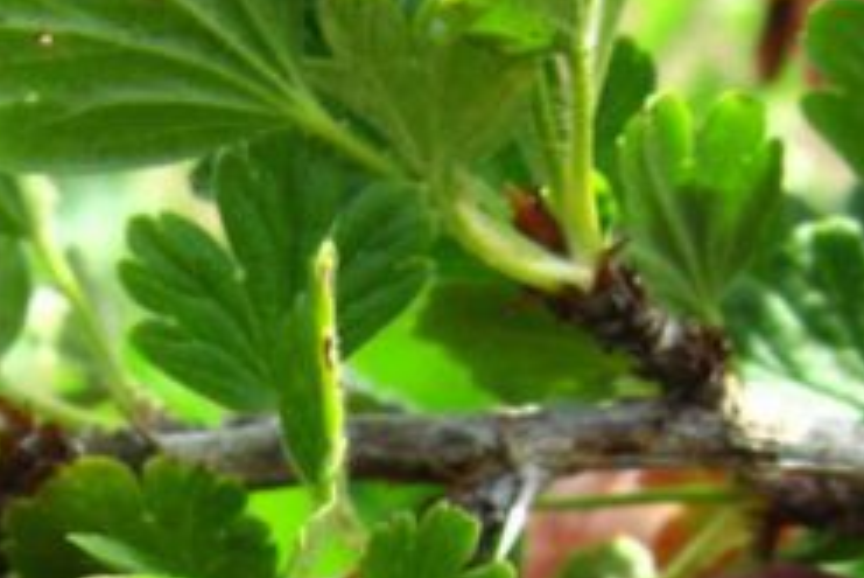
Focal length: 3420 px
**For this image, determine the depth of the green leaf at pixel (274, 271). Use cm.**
About 17.8cm

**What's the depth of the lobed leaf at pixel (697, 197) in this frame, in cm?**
About 18.5cm

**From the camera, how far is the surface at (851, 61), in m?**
About 0.182m

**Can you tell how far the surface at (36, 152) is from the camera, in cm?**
About 17.8cm

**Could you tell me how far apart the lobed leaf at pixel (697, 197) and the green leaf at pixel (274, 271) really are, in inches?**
About 1.0in

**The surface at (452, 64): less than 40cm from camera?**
Yes

